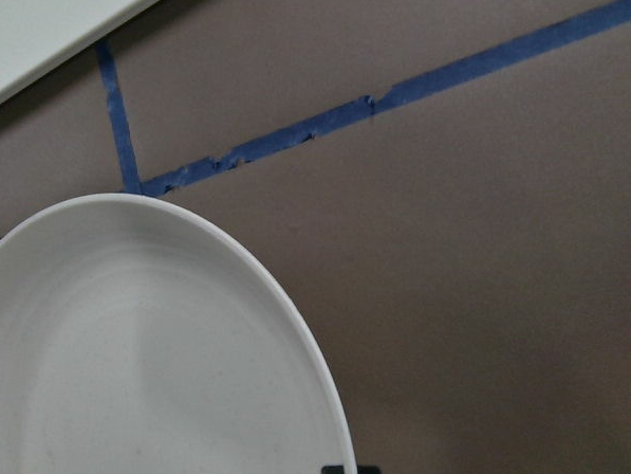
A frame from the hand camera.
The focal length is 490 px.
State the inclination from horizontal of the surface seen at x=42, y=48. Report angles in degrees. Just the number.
6
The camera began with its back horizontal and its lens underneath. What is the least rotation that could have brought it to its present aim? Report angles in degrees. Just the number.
19
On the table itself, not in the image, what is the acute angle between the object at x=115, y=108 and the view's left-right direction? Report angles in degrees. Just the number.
74
